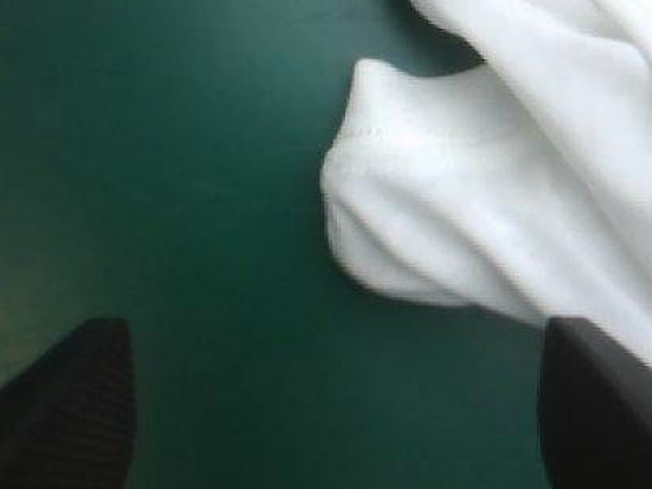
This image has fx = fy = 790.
- Estimate depth: the spot at column 218, row 106. Answer in cm.
- roughly 20 centimeters
- Estimate depth: the spot at column 96, row 141. Answer in cm.
- roughly 20 centimeters
- Estimate depth: the spot at column 0, row 446. Answer in cm.
- roughly 8 centimeters
- Estimate depth: the spot at column 282, row 143. Answer in cm.
- roughly 20 centimeters
